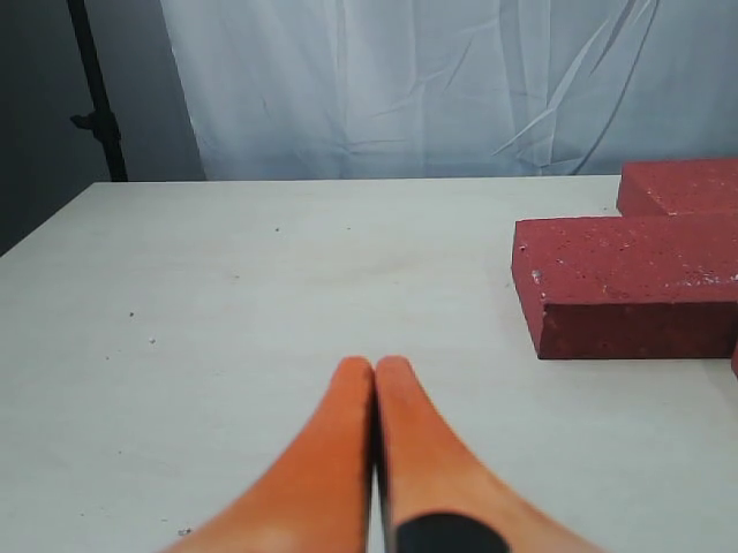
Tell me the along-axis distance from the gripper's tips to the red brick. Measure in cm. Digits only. 25.5
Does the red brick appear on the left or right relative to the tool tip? right
